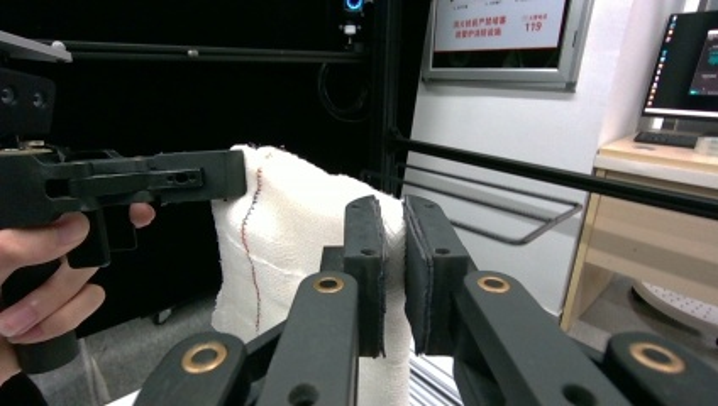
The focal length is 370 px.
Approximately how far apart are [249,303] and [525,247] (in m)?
1.469

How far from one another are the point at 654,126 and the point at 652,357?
5.955ft

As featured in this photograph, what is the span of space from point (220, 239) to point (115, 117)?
107.6 centimetres

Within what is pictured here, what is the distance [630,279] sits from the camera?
1.794 m

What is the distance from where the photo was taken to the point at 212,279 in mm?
1547

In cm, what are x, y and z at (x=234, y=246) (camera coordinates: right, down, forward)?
(-6.2, 2.2, 18.3)

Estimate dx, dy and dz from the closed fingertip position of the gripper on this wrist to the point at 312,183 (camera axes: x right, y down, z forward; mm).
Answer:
(-29, -15, 47)

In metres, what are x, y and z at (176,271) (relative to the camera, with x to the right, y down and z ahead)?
(-0.707, 0.268, 1.429)

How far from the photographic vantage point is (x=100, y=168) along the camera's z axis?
157 millimetres

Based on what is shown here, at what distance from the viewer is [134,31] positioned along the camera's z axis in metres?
0.979

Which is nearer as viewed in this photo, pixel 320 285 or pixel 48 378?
pixel 320 285

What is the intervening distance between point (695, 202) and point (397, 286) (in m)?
1.018

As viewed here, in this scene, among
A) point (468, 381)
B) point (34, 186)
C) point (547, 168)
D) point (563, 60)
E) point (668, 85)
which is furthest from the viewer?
point (668, 85)

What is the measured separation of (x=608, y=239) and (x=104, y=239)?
58.12 inches

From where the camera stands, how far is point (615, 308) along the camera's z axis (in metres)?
1.587

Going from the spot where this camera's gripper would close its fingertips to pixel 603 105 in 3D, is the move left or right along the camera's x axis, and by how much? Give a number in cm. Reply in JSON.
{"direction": "right", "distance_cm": 76.4}

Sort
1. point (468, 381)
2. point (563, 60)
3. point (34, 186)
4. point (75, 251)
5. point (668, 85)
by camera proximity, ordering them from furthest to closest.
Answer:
point (668, 85) → point (563, 60) → point (75, 251) → point (34, 186) → point (468, 381)

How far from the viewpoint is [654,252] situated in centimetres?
117.7

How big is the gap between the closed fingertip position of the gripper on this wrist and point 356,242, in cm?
3.0

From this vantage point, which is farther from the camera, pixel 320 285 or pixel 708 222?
pixel 708 222

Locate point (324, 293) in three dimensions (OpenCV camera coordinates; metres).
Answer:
(-0.006, 0.017, 0.067)

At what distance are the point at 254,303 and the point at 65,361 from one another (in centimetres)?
10.5

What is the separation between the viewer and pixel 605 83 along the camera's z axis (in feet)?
3.725

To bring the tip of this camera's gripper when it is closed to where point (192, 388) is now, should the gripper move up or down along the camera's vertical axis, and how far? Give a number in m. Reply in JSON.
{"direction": "down", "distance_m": 0.017}

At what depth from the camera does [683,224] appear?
3.639ft

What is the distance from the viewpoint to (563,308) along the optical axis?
141.8 cm

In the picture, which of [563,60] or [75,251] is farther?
[563,60]
